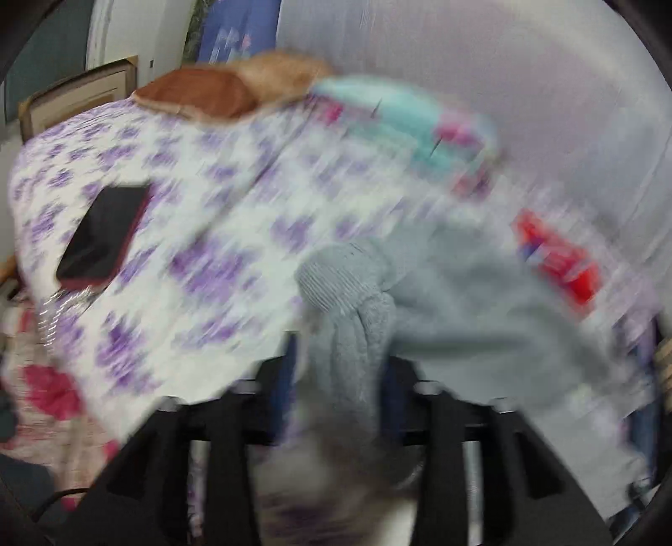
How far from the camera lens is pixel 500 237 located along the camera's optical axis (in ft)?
1.231

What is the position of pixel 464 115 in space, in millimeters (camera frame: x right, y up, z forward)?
(348, 428, 528)

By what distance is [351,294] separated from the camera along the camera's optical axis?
0.432 ft

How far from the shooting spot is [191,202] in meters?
0.225

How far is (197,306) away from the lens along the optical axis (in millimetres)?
161

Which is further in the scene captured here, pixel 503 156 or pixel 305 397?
pixel 503 156

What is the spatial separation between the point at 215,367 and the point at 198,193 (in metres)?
0.186

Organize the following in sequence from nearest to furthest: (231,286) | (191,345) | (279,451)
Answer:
(279,451) < (191,345) < (231,286)

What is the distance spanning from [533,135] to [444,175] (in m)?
0.524

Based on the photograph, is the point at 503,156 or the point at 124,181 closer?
the point at 124,181

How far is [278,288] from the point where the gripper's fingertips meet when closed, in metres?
0.079

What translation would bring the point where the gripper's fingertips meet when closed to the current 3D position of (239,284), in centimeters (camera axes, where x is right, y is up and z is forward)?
(-7.0, 2.9, 5.4)

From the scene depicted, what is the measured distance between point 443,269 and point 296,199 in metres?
0.169

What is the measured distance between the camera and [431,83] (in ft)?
2.043

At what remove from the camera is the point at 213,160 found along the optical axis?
0.285 meters

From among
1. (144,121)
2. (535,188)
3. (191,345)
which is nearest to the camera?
(191,345)

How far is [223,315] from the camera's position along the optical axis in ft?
0.538

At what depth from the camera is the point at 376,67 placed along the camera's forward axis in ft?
2.160

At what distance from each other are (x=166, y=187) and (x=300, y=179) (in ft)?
0.535

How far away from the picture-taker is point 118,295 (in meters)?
0.141

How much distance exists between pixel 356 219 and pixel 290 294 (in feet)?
0.429

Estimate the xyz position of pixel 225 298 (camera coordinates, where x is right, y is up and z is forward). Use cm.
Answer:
(-7.7, -1.6, 17.2)

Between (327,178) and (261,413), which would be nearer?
(261,413)

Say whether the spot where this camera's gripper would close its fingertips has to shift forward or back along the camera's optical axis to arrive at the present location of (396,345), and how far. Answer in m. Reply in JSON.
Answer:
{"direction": "forward", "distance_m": 0.023}

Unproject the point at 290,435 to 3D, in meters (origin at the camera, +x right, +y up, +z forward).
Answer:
(-0.025, -0.092, 0.128)

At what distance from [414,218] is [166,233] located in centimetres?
28.5

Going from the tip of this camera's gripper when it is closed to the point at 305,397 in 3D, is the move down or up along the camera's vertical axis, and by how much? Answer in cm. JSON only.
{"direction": "down", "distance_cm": 3.9}
